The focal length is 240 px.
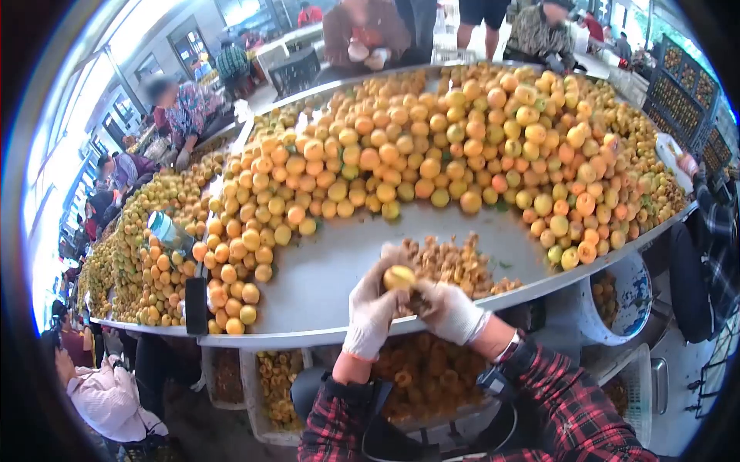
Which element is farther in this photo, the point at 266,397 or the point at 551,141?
the point at 266,397

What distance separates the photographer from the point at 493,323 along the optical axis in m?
0.30

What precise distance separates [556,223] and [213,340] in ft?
2.85

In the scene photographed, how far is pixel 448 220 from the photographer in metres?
0.57

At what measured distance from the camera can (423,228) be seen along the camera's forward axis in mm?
564

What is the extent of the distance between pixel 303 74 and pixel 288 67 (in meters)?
0.17

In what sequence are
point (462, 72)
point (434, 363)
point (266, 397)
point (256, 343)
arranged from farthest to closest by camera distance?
point (462, 72), point (266, 397), point (434, 363), point (256, 343)

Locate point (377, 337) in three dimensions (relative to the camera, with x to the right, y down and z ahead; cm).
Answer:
(-1.9, 14.1, 30.8)

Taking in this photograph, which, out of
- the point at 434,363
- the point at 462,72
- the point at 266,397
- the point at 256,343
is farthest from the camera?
the point at 462,72

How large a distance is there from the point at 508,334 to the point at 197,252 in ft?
2.52

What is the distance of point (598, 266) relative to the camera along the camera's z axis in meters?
0.37

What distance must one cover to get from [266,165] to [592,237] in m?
0.84

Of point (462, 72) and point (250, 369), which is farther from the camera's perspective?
point (462, 72)

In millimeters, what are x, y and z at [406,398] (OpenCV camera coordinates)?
(39, 416, 504)

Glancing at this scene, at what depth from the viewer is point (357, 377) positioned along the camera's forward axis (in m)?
0.30

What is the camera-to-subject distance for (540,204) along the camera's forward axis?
47.0 centimetres

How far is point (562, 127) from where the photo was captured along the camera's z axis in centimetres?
44.8

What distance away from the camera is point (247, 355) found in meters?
0.75

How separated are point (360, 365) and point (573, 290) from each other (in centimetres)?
61.0

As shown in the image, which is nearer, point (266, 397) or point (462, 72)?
point (266, 397)

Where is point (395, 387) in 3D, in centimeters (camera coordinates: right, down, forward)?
(1.0, 39.0, 52.0)

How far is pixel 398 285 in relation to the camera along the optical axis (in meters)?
0.32

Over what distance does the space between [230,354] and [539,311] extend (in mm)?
1300
